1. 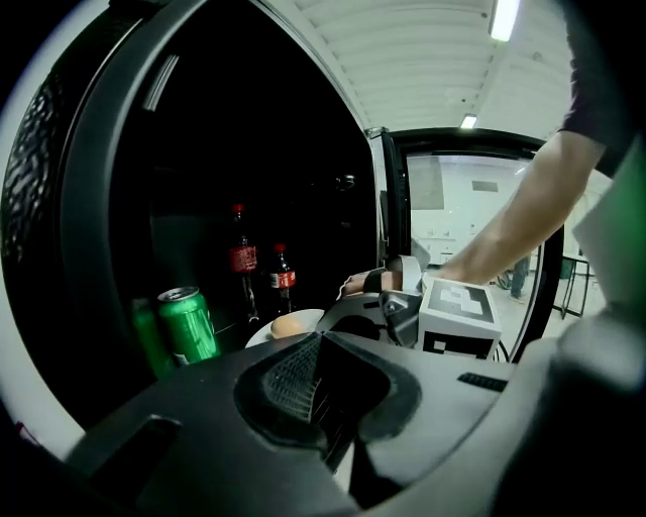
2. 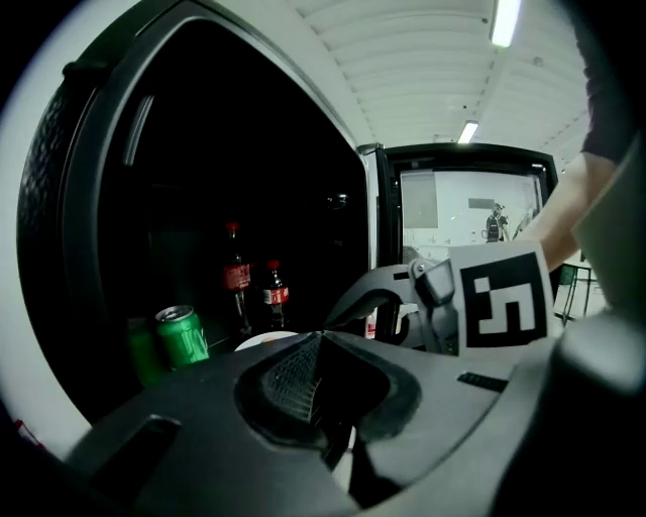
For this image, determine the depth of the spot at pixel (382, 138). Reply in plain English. Around 2.49 m.
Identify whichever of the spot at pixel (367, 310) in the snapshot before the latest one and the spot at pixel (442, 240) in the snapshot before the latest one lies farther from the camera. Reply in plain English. I think the spot at pixel (442, 240) in the snapshot before the latest one.
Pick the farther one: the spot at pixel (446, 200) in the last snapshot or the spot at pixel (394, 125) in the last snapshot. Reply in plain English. The spot at pixel (446, 200) in the last snapshot is farther.
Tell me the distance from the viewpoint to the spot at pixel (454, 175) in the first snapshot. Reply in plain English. The camera is 2.77 m from the spot at pixel (454, 175) in the first snapshot.
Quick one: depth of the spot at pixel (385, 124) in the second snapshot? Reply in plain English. The depth is 2.06 m.
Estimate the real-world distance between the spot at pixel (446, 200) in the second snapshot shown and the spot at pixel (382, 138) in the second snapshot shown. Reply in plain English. Somewhere around 2.13 m.
